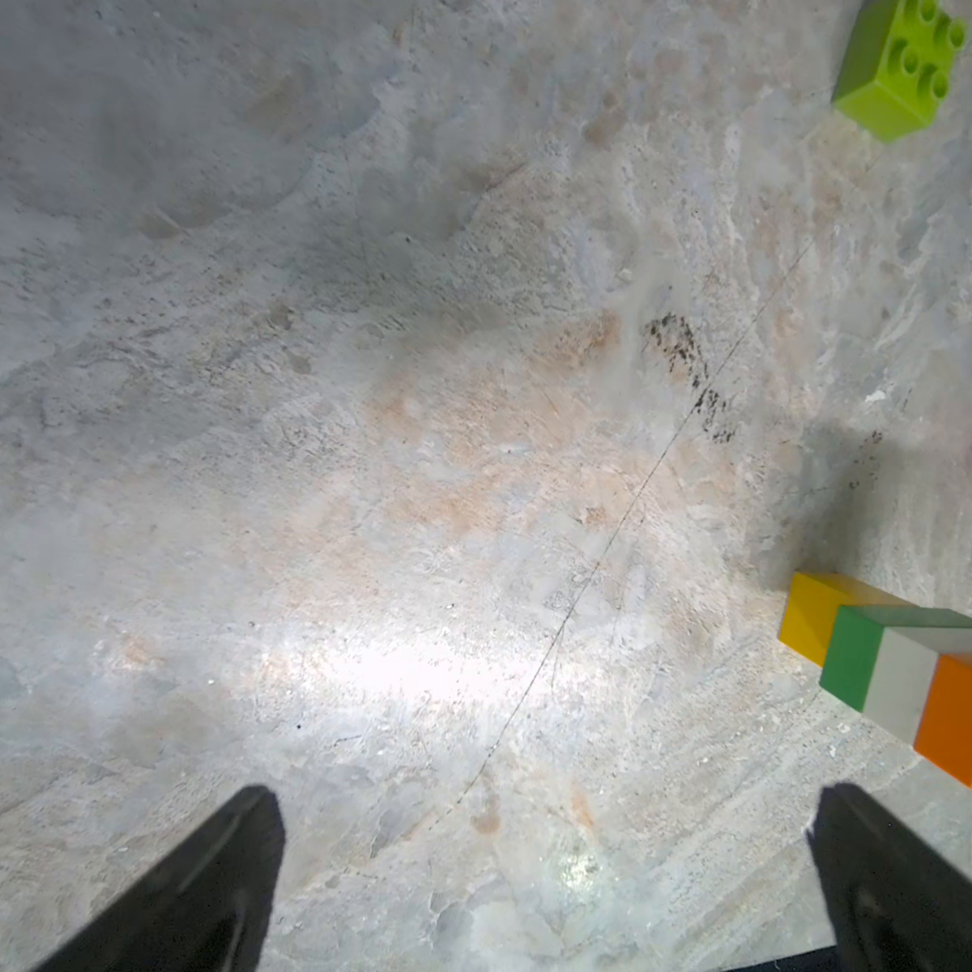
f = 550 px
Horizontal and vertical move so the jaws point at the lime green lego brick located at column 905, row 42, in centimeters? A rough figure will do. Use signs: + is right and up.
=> +13, +14
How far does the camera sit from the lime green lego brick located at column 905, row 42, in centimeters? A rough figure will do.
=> 19
